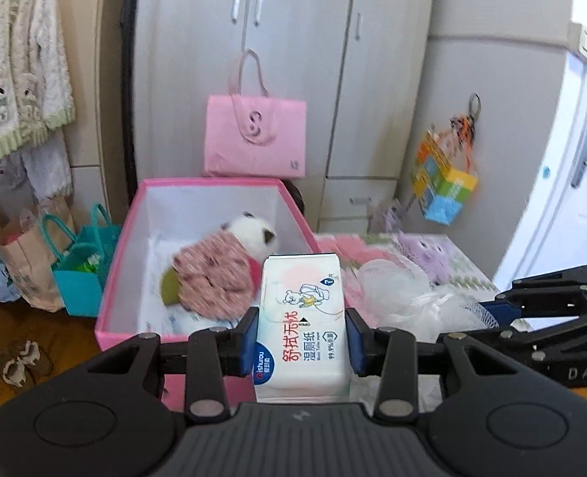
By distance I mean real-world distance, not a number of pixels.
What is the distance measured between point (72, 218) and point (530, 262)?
1.59 meters

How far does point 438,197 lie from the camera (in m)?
0.91

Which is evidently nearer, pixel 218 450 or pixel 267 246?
pixel 218 450

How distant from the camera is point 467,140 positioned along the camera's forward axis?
2.837 ft

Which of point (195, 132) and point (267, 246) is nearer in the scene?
point (267, 246)

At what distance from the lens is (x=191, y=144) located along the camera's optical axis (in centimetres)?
101.4

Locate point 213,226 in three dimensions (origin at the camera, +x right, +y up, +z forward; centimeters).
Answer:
(-12.0, 1.9, 47.6)

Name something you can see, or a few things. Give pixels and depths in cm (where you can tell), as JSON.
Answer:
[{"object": "pink storage box", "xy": [117, 275], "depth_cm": 26.4}, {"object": "sponge", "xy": [408, 292]}, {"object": "pink tote bag", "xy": [254, 139], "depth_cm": 94.8}, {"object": "plush toy", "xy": [226, 271], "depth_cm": 35.3}]

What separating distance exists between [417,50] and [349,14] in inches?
12.24

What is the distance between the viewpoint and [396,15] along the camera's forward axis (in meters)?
0.93

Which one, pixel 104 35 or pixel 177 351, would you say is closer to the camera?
pixel 177 351

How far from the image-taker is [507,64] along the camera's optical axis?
69.0cm

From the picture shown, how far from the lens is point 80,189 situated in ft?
3.50

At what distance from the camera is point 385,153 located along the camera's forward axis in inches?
48.62

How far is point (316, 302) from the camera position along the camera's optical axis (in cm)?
15.1

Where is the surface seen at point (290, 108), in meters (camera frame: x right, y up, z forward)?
(-0.011, 0.408, 0.959)

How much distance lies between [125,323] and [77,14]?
1.12 meters

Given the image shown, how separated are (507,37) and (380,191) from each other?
82.4 centimetres
